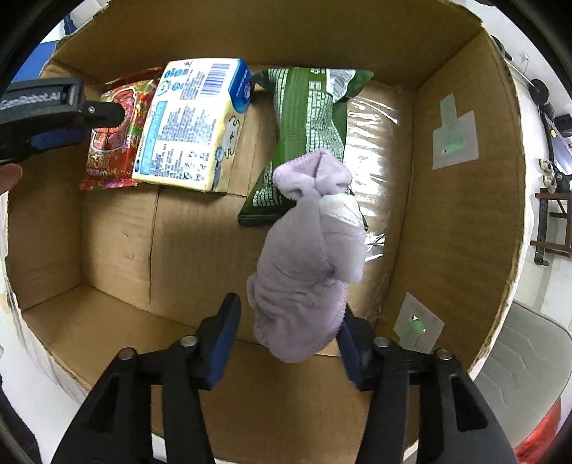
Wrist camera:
1. In the actual world, the yellow tissue pack at (193, 125) is how far from the surface at (378, 349) in mm? Don't use digits.
one hundred thirty-nine millimetres
2. As seen in the photo, which lies farther from the camera: the surface at (375, 284) or the box at (461, 221)?
the surface at (375, 284)
3. What's the camera's distance to the surface at (231, 95) in mm? Don't use digits.
one hundred six millimetres
4. closer one? the lilac plush cloth at (307, 257) / the yellow tissue pack at (193, 125)
the lilac plush cloth
5. Please determine whether the green packet at (304, 139) is closer to the camera than the surface at (378, 349). Write 1 for yes and 0 for no.
0
